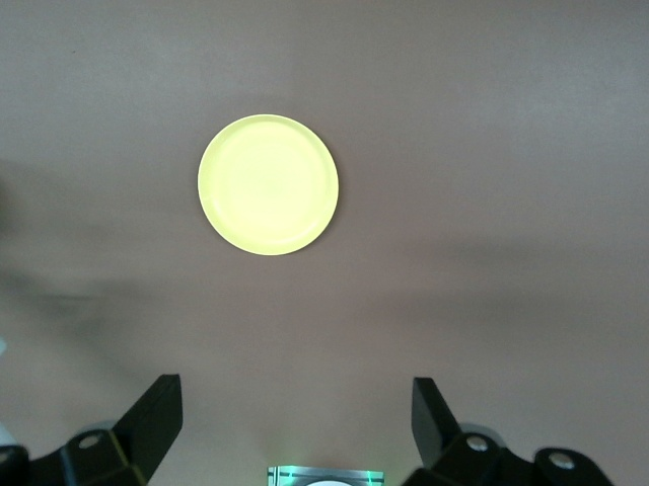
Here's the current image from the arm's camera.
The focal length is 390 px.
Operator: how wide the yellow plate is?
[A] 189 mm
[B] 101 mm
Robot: A
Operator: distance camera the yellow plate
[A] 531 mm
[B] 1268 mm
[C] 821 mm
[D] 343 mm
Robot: A
